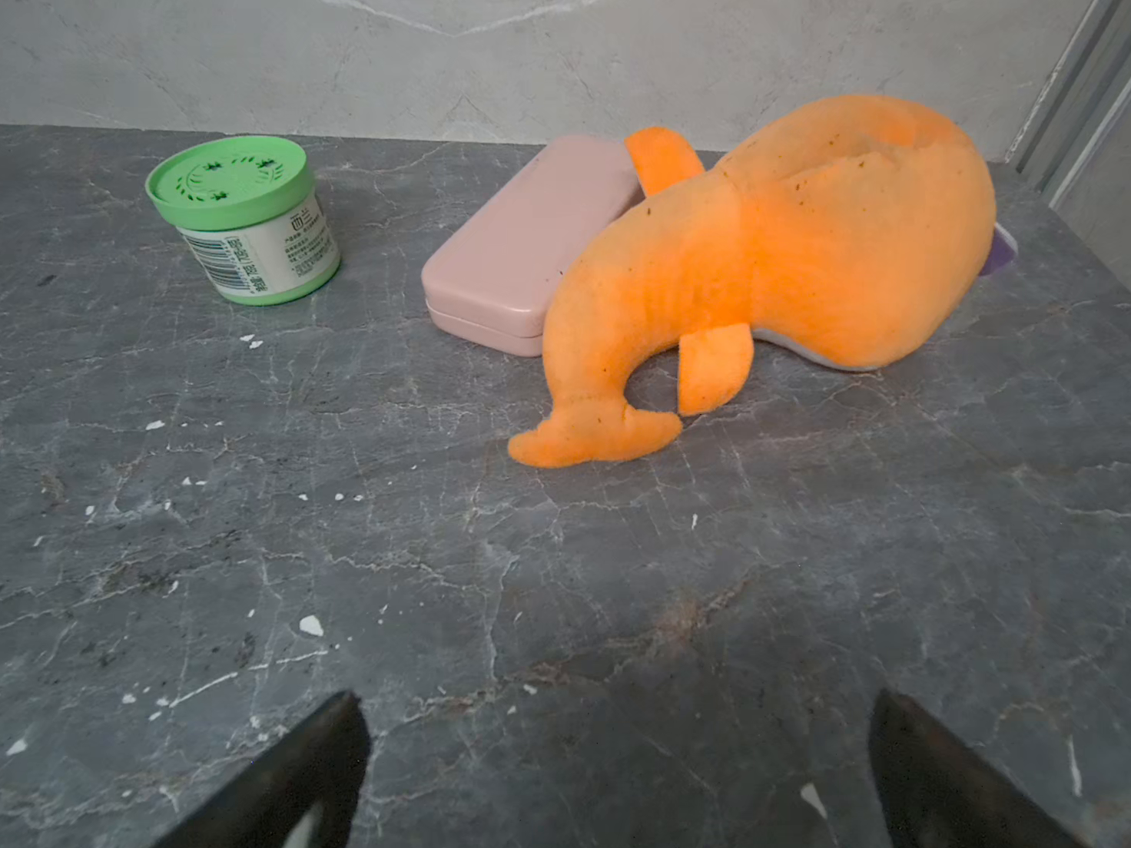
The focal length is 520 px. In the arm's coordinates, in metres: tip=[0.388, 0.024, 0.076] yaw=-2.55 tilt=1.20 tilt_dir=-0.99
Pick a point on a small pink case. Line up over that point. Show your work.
Small pink case: at (525, 239)
Going straight down, the gripper lands at: (621, 787)
Offset right in the image ≈ -0.052 m
Offset up in the image ≈ 0.205 m
Image right, in the arm's axes = (cos(yaw), sin(yaw)) = (cos(-2.55), sin(-2.55)) = (-0.830, -0.558)
Image up, in the arm's axes = (-sin(yaw), cos(yaw)) = (0.558, -0.830)
Move = offset right · image right + offset up · image up = -0.052 · (-0.830, -0.558) + 0.205 · (0.558, -0.830) = (0.158, -0.141) m
Target = tip + move = (0.388, 0.024) + (0.158, -0.141) = (0.546, -0.117) m
Distance to move = √(0.158² + (-0.141)²) = 0.212 m
Already lined up (within 0.02 m)? 0.212 ≥ 0.02, so no
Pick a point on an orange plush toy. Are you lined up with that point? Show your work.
Orange plush toy: at (779, 270)
Going straight down, the gripper lands at: (621, 787)
Offset right in the image ≈ 0.055 m
Offset up in the image ≈ 0.143 m
Image right, in the arm's axes = (cos(yaw), sin(yaw)) = (cos(-2.55), sin(-2.55)) = (-0.830, -0.558)
Image up, in the arm's axes = (-sin(yaw), cos(yaw)) = (0.558, -0.830)
Move = offset right · image right + offset up · image up = 0.055 · (-0.830, -0.558) + 0.143 · (0.558, -0.830) = (0.034, -0.149) m
Target = tip + move = (0.388, 0.024) + (0.034, -0.149) = (0.422, -0.125) m
Distance to move = √(0.034² + (-0.149)²) = 0.153 m
Lined up (within 0.02 m)? 0.153 ≥ 0.02, so no
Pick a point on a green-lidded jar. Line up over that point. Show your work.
Green-lidded jar: at (243, 219)
Going straight down, the gripper lands at: (621, 787)
Offset right in the image ≈ -0.170 m
Offset up in the image ≈ 0.185 m
Image right, in the arm's axes = (cos(yaw), sin(yaw)) = (cos(-2.55), sin(-2.55)) = (-0.830, -0.558)
Image up, in the arm's axes = (-sin(yaw), cos(yaw)) = (0.558, -0.830)
Move = offset right · image right + offset up · image up = -0.170 · (-0.830, -0.558) + 0.185 · (0.558, -0.830) = (0.244, -0.059) m
Target = tip + move = (0.388, 0.024) + (0.244, -0.059) = (0.632, -0.035) m
Distance to move = √(0.244² + (-0.059)²) = 0.251 m
Already lined up (within 0.02 m)? 0.251 ≥ 0.02, so no
